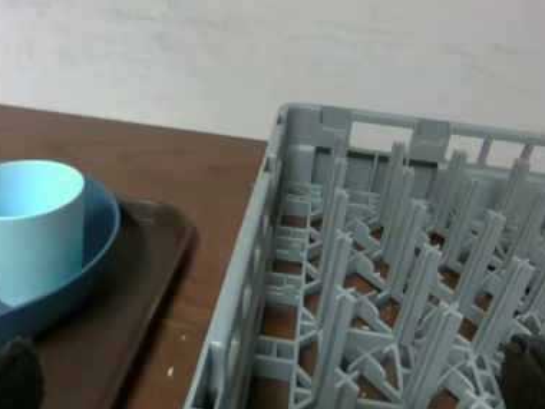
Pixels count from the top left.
> Does the brown tray at (88, 348) appear on the left or right relative to the tool tip?
Left
> What is the remaining forward travel for the fingers to reach the brown tray at (88, 348)? (Unit: millimetres)
165 millimeters
